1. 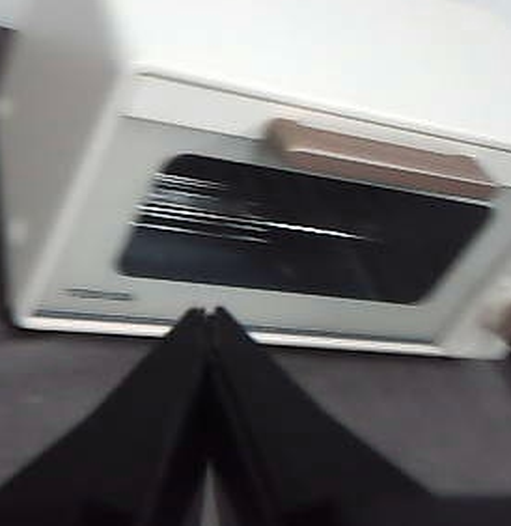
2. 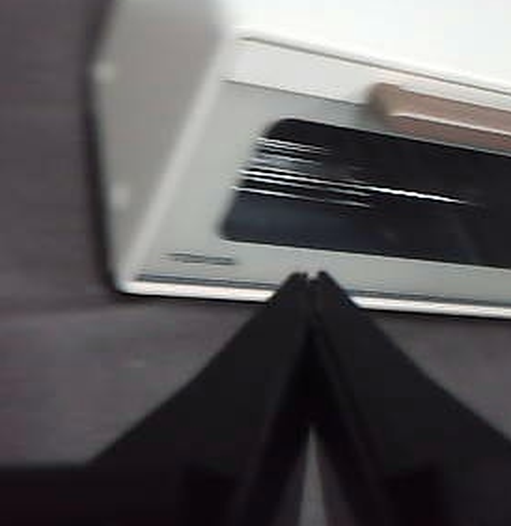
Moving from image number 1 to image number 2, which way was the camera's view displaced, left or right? Left
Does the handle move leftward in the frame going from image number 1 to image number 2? No
